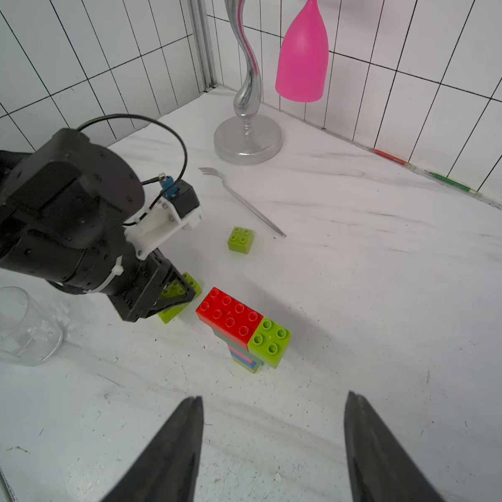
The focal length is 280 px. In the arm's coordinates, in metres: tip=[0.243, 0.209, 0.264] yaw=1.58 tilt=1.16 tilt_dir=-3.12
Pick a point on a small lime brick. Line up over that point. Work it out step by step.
Small lime brick: at (268, 342)
Spot straight below the gripper: (281, 474)
Error right in the picture ~ -0.010 m
Error up in the picture ~ 0.087 m
Picture right, in the arm's axes = (cos(yaw), sin(yaw)) = (cos(1.58), sin(1.58)) = (-0.009, 1.000)
Picture up, in the arm's axes = (-sin(yaw), cos(yaw)) = (-1.000, -0.009)
Move = error right * picture right + error up * picture up = -0.010 * (-0.009, 1.000) + 0.087 * (-1.000, -0.009) = (-0.087, -0.011) m
Goal = tip + move = (0.243, 0.209) + (-0.087, -0.011) = (0.156, 0.198) m
Length of the move = sqrt((-0.087)**2 + (-0.011)**2) = 0.088 m
Lined up already (within 0.02 m)? 0.088 >= 0.02, so no
